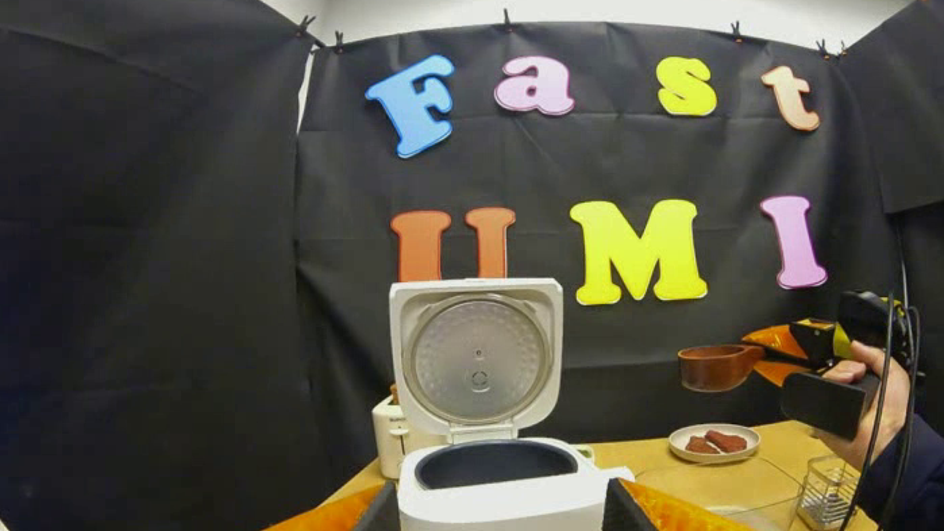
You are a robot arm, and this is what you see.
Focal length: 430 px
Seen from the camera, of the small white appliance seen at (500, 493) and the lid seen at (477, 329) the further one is the lid.
